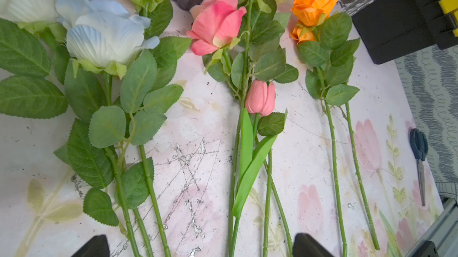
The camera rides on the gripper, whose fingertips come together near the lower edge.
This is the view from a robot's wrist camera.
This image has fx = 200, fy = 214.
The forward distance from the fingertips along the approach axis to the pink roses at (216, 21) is 20.0 cm.
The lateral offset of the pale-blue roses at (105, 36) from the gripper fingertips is 7.4 cm left.
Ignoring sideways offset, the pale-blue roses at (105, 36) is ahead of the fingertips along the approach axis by 11.0 cm.
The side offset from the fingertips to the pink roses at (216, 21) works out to 1.7 cm right.
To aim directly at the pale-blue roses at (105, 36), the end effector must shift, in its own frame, up.
